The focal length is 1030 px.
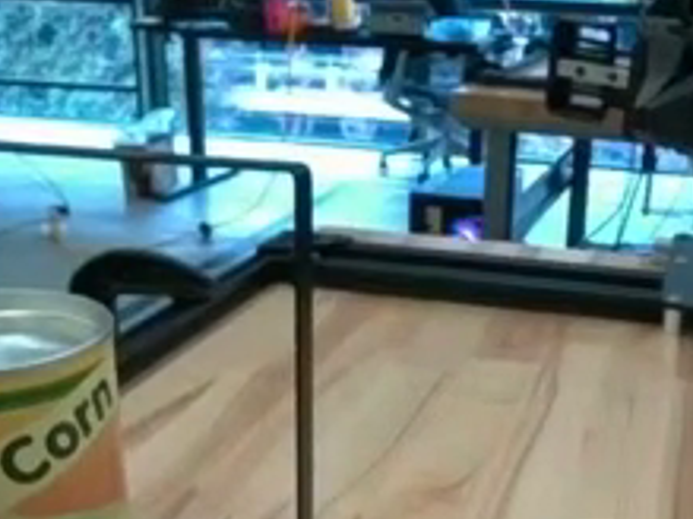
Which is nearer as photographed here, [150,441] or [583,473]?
[583,473]

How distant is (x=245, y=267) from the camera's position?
793mm

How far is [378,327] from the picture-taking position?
723 mm

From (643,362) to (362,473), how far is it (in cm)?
24.2

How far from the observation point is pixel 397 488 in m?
0.496

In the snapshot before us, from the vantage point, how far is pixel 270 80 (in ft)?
15.407

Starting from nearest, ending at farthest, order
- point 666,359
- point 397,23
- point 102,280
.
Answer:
1. point 666,359
2. point 102,280
3. point 397,23

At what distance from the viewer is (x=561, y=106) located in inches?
24.30

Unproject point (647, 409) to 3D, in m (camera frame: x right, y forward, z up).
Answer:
(0.177, 0.584, -0.088)

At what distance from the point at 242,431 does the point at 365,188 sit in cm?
349.6

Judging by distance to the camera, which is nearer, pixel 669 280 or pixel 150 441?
pixel 150 441

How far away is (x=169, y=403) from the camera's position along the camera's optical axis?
23.58 inches

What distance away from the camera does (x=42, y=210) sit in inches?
167.41

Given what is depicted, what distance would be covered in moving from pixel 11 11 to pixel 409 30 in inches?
75.53

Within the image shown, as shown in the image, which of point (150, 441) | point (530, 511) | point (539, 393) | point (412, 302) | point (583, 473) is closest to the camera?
point (530, 511)

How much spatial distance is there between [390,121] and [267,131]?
57.0 cm

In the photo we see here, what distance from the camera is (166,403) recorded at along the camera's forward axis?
59.9 centimetres

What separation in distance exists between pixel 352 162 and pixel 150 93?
3.375ft

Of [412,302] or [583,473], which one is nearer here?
[583,473]

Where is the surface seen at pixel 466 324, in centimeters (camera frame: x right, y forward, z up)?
(8.7, 73.0, -4.7)

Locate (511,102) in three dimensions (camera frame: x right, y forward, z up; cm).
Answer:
(32.8, 204.8, 30.5)

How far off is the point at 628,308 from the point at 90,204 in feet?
12.213

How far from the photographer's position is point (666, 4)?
0.597 meters
